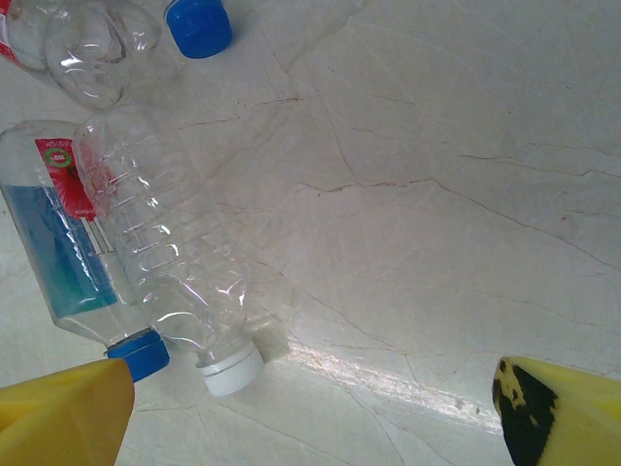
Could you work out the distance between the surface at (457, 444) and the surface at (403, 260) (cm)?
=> approximately 9.1 cm
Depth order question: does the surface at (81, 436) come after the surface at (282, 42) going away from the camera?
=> no
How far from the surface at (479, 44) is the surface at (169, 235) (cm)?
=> approximately 17.2 cm
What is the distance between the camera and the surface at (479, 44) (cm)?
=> approximately 16.7 cm
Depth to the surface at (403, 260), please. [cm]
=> approximately 18.6 cm
